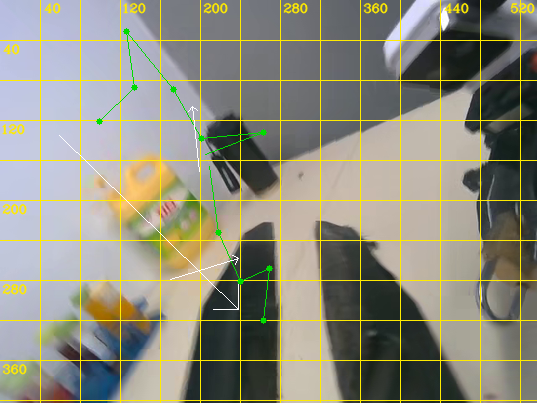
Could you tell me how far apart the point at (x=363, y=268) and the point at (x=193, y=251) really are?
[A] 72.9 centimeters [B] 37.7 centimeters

[A]

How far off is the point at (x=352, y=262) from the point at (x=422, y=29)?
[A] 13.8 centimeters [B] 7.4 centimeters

[A]

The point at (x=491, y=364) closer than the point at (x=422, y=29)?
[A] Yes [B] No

[B]

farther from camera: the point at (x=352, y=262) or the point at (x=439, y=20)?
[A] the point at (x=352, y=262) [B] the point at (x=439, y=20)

[B]

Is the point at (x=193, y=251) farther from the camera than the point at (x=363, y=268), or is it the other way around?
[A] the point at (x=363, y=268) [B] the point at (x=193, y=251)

[B]

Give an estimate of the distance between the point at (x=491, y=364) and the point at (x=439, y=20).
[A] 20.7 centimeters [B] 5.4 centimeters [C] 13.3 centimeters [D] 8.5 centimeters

[A]

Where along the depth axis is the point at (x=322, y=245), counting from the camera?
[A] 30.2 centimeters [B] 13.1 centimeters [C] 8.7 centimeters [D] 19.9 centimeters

[C]

